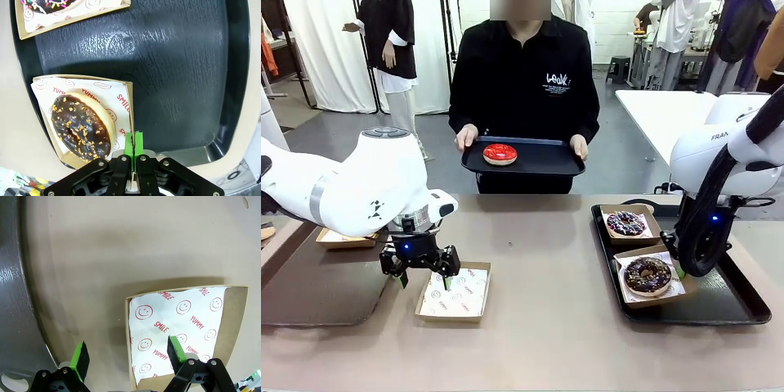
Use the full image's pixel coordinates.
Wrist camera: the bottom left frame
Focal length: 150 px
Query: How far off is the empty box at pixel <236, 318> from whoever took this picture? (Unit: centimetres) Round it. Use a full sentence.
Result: In camera coordinates, the empty box at pixel <236, 318> has a depth of 15 cm.
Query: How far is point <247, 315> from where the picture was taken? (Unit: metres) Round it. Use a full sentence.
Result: Point <247, 315> lies at roughly 0.17 m from the camera.
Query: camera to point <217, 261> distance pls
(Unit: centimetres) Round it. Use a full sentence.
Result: In this image, the depth of point <217, 261> is roughly 14 cm.
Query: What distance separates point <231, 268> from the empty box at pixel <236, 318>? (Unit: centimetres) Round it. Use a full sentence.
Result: The actual distance between point <231, 268> and the empty box at pixel <236, 318> is close to 6 cm.
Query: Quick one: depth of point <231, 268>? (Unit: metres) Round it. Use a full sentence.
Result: From the lens, point <231, 268> is about 0.15 m away.
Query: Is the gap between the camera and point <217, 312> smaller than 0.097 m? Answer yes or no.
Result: no
